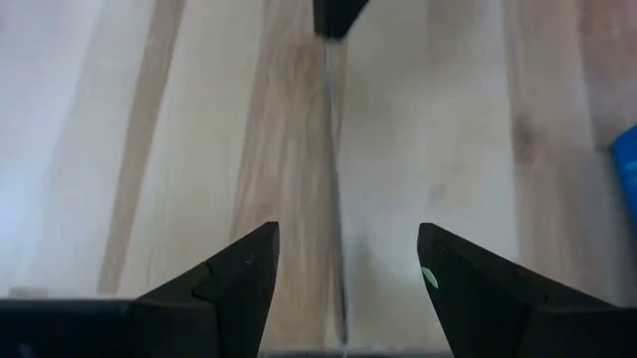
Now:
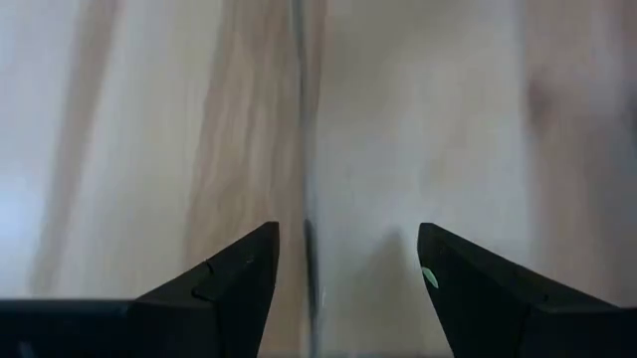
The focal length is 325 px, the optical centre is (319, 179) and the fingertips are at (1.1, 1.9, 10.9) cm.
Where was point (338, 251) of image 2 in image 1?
[358, 258]
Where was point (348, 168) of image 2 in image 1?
[366, 187]
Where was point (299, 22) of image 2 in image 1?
[323, 67]
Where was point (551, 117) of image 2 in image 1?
[535, 151]
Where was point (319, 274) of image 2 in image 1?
[343, 279]
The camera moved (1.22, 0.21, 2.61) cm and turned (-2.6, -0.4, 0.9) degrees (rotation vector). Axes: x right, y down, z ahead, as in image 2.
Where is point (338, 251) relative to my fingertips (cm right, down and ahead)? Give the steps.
Match in image 1: (358, 258)
Lens distortion: small
Corrected for the turn = (358, 258) rotated by (2.6, 0.4, -0.9) degrees = (361, 242)
Parallax in x = 361 - 338 = 23 px
Pixels from centre = 361 - 319 = 42 px
Depth = (focal length * move right - pixels from centre * move ahead) / parallax = (325 * 1.22 - 42 * 2.61) / 23 = (396.5 - 109.62) / 23 = 286.88 / 23 = 12.5 cm
Right of the camera = (x - centre x) * depth / focal length = (338 - 319) * 12.5 / 325 = 0.7 cm
Down from the camera = (y - centre y) * depth / focal length = (251 - 179) * 12.5 / 325 = 2.8 cm
Offset = (right, down, depth) - fingertips = (0.7, 2.8, 12.5) - (1.1, 1.9, 10.9) = (-0.4, 0.9, 1.6) cm
Between the fingers? maybe
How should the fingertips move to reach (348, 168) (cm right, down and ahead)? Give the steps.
Match in image 1: (366, 187)
Lens distortion: small
Corrected for the turn = (366, 187) rotated by (2.6, 0.4, -0.9) degrees = (368, 171)
Parallax in x = 368 - 348 = 20 px
Pixels from centre = 368 - 319 = 49 px
Depth = (focal length * move right - pixels from centre * move ahead) / parallax = (325 * 1.22 - 49 * 2.61) / 20 = (396.5 - 127.89) / 20 = 268.61 / 20 = 13.4 cm
Right of the camera = (x - centre x) * depth / focal length = (348 - 319) * 13.4 / 325 = 1.2 cm
Down from the camera = (y - centre y) * depth / focal length = (168 - 179) * 13.4 / 325 = -0.5 cm
Offset = (right, down, depth) - fingertips = (1.2, -0.5, 13.4) - (1.1, 1.9, 10.9) = (0.1, -2.4, 2.5) cm
Between the fingers? no
